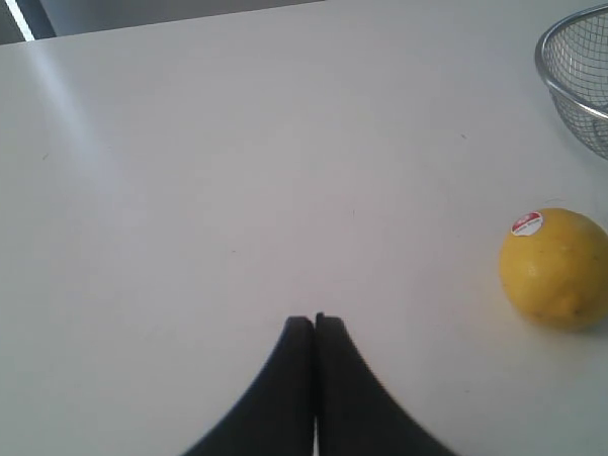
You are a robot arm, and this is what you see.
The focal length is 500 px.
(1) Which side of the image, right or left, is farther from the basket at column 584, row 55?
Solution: Left.
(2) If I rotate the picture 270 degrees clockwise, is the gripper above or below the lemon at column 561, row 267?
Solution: Below.
